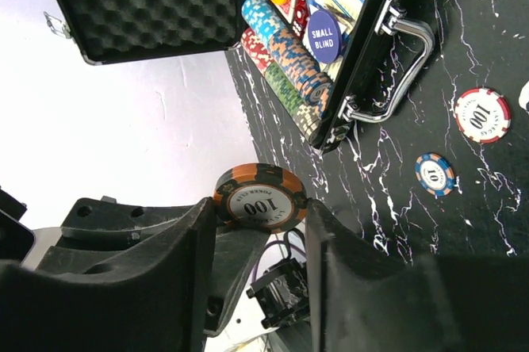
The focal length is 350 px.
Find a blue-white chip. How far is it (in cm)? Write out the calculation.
Pixel: (434, 171)
Edge pixels: (422, 155), (448, 193)
Apparent span = √((448 - 422)² + (193 - 155)²) = 46 px
Actual span ≈ 3.9 cm
Distance from the camera = focal length · actual span / apparent span = 350 · 3.9 / 46 = 29.7 cm
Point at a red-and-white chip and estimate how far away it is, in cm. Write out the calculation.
Pixel: (481, 106)
Edge pixels: (455, 115), (510, 115)
Apparent span = 510 - 455 = 55 px
Actual span ≈ 3.7 cm
Distance from the camera = focal length · actual span / apparent span = 350 · 3.7 / 55 = 23.5 cm
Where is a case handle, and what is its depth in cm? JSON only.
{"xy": [392, 23], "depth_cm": 24.5}
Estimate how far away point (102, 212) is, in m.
0.19
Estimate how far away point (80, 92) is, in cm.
63.1
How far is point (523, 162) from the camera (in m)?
0.23
